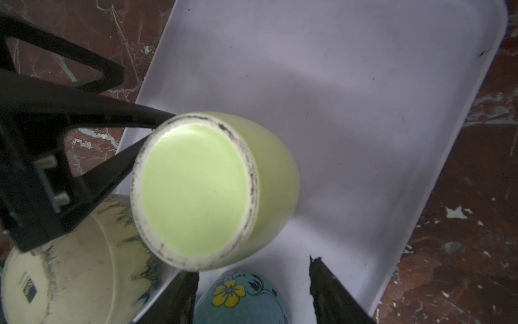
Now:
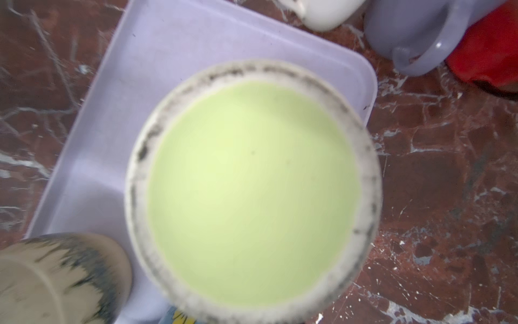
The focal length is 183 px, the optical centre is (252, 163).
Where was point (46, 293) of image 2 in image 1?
[103, 242]
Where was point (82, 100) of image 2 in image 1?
[143, 78]
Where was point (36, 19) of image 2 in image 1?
[114, 11]
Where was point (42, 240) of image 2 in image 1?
[108, 197]
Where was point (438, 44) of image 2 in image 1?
out of view
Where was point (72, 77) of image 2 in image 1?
[138, 58]
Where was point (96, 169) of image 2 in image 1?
hidden
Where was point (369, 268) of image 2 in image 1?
[479, 287]
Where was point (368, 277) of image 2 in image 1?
[478, 301]
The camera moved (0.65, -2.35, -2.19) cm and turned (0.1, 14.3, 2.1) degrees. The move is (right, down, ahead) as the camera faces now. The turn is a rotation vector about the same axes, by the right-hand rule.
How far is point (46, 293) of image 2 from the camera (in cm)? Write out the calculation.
In image 1: (103, 242)
Lens distortion: small, but non-square pixels can throw off triangulation
Depth ≈ 11.5 cm
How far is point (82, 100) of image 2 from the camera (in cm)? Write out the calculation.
In image 1: (143, 78)
Lens distortion: small, but non-square pixels can throw off triangulation
Depth ≈ 20.2 cm
